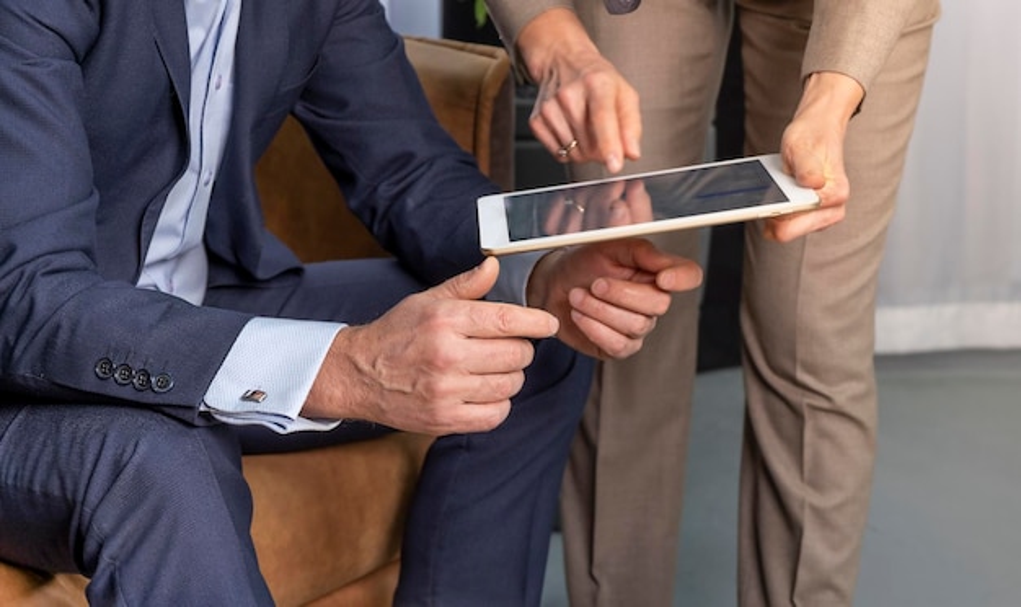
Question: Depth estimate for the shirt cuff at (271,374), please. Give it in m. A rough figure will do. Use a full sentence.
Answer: The camera sees the shirt cuff at (271,374) at a depth of 1.70 meters.

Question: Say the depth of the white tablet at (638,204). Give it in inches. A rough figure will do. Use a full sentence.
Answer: From where the picture was taken, the white tablet at (638,204) is about 67 inches away.

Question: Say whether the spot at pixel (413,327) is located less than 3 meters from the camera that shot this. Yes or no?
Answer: Yes

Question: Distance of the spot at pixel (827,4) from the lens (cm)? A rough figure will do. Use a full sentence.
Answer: The spot at pixel (827,4) appears at a camera distance of 189 centimeters.

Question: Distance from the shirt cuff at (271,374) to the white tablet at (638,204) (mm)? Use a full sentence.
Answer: The vector from the white tablet at (638,204) to the shirt cuff at (271,374) has a length of 283 millimeters.

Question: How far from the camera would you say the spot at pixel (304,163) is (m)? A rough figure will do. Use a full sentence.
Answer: The range from the camera to the spot at pixel (304,163) is 2.29 meters.

